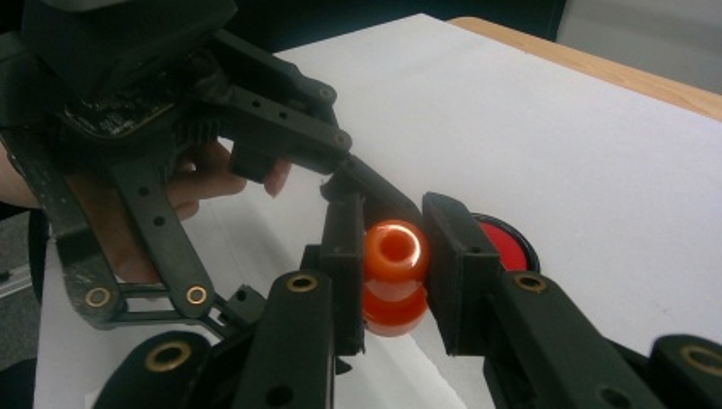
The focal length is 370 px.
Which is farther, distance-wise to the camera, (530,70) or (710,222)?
(530,70)

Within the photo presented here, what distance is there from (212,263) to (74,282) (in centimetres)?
14.5

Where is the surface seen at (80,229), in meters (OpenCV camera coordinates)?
(-0.071, 0.006, 0.094)

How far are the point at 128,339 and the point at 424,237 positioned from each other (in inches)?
7.33

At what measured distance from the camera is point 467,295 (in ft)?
0.242

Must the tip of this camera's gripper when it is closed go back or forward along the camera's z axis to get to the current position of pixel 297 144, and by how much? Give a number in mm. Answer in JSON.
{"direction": "forward", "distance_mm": 18}

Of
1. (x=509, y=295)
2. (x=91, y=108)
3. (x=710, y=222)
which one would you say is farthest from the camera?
(x=710, y=222)

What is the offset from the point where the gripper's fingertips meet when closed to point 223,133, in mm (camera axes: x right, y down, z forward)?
(-57, -31, 19)

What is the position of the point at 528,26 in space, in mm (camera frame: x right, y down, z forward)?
(643, -677, 1403)

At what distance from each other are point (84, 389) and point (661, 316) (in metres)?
0.288

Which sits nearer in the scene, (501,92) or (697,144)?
(697,144)

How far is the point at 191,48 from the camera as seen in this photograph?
0.106 m

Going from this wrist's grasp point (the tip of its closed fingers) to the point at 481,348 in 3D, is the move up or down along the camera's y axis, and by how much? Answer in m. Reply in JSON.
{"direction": "down", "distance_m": 0.023}

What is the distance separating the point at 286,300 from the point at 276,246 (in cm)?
18.0

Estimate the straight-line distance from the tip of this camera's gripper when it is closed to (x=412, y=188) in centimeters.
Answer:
16.1

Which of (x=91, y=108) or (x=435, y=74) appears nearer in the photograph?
(x=91, y=108)

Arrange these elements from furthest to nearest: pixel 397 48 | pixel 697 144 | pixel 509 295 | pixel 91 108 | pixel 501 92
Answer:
pixel 397 48, pixel 501 92, pixel 697 144, pixel 91 108, pixel 509 295

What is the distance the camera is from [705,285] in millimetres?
197

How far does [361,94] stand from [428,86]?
7.1cm

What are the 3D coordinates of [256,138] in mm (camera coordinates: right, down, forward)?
(-37, -23, 131)

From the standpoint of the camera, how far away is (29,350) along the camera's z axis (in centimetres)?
91.7

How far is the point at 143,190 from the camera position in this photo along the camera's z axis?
10.4 centimetres

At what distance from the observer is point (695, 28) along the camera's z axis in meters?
1.212

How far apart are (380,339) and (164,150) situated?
13.3cm

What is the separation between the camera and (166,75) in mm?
111

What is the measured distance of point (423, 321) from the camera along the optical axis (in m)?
0.193

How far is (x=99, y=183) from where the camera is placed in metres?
0.104
